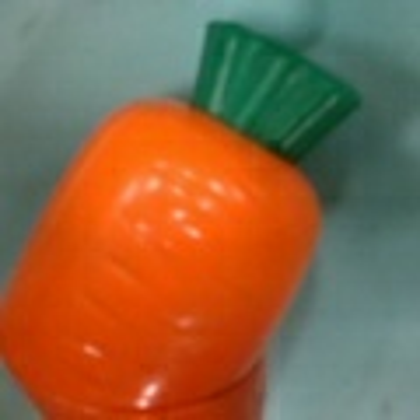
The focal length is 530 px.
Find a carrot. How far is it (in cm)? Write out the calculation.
Pixel: (155, 281)
Edge pixels: (57, 195), (301, 273)
Span in the image = sqrt((301 - 57)**2 + (273 - 195)**2) = 256 px
True span ~ 3.2 cm
Distance = focal length * true span / span in the image = 530 * 3.2 / 256 = 6.6 cm
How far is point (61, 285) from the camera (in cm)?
6.4
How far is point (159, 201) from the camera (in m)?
0.06
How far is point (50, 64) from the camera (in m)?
0.09
